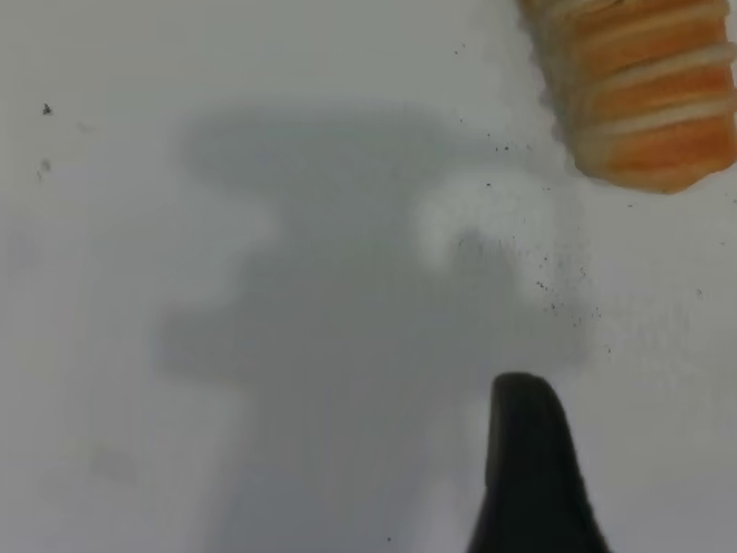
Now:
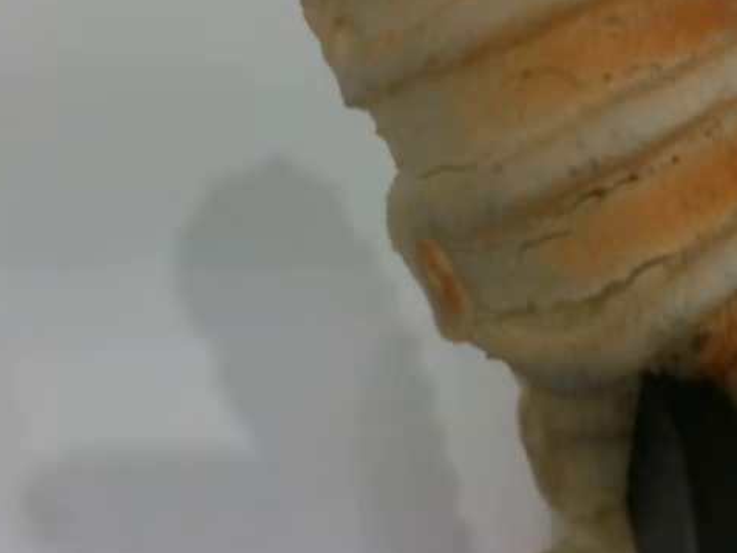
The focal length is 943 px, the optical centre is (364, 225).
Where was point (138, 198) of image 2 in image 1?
out of view
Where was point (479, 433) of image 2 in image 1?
out of view
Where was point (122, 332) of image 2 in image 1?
out of view
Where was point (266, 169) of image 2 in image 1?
out of view
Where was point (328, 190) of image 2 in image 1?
out of view
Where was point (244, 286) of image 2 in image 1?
out of view
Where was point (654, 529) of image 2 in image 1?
on the gripper
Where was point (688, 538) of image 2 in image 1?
on the gripper
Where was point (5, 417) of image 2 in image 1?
out of view
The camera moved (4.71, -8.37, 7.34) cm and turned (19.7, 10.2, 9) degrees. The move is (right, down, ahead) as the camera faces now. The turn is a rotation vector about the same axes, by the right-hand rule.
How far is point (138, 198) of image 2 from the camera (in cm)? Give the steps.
In image 1: out of view, so can't triangulate
Estimated depth ~ 32.9 cm
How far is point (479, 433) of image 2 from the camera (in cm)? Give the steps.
In image 1: out of view, so can't triangulate
Estimated depth ~ 32.8 cm
